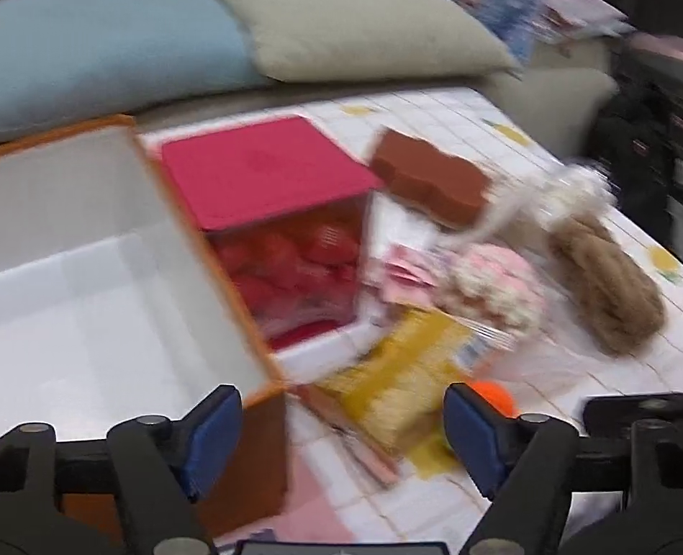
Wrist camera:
- The open orange box near <52, 306> is how far from the camera? I need it in inches. Answer in a sentence. (Use "absent" if it's out of view.)
- The camera sees the open orange box near <52, 306> at a depth of 15.4 inches.
